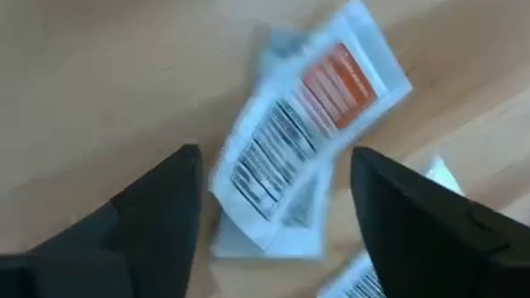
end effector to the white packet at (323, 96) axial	1.0 cm
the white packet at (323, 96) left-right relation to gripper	right
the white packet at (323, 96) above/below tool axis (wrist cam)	1.6 cm up
